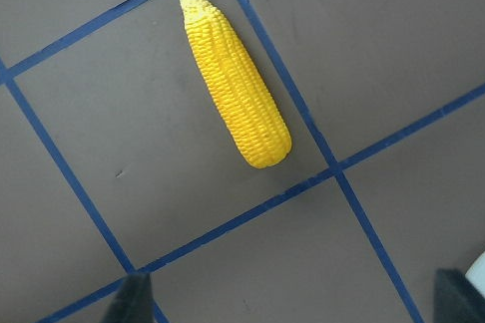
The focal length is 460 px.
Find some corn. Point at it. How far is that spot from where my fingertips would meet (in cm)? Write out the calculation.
Where the fingertips would meet: pixel (288, 281), depth ≈ 16.0 cm
Corn: pixel (246, 107), depth ≈ 41.3 cm
Forward = object depth - fingertip depth = 41.3 - 16.0 = 25.3 cm
Right of the fingertips ≈ -1.9 cm
Down from the fingertips ≈ -6.5 cm
Distance = √(forward² + right² + down²) = √(25.3² + (-1.9)² + (-6.5)²) = 26.2 cm
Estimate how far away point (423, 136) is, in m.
0.468
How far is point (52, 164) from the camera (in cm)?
46.4
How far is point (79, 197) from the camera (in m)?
0.470
